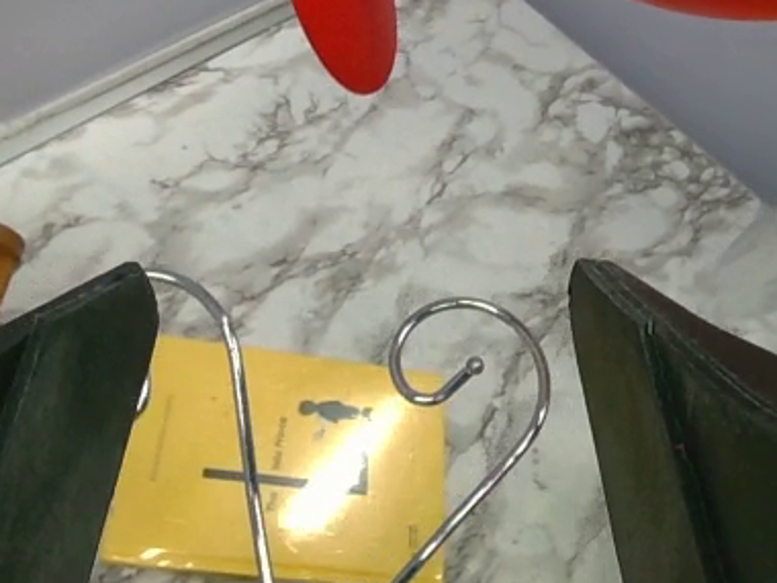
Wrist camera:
* **measured fingertip distance to the yellow book:** 436 mm
